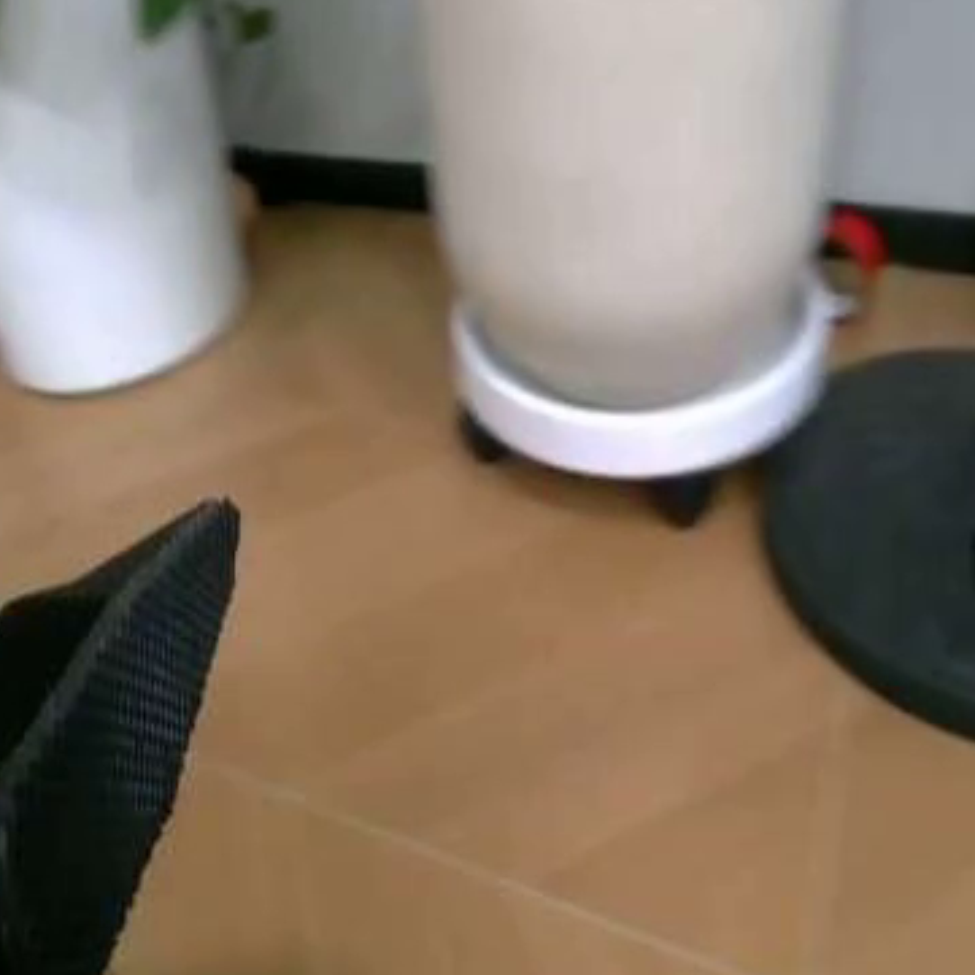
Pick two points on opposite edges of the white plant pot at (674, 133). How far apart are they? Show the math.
Physical size ≈ 34.3 cm
Edges: (436, 133), (822, 133)
Size in pixels = 822 − 436 = 386 px
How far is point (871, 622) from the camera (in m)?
0.730
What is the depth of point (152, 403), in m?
1.134
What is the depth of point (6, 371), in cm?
122.4
